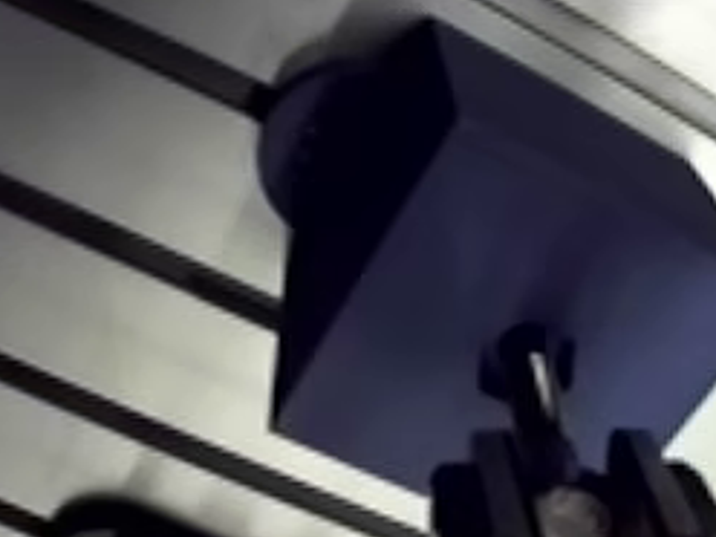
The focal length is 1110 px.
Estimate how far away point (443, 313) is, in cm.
20.5
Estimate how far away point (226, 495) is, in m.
0.32
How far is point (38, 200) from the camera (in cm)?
27.3
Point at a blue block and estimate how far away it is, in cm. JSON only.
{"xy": [492, 209], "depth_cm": 19.5}
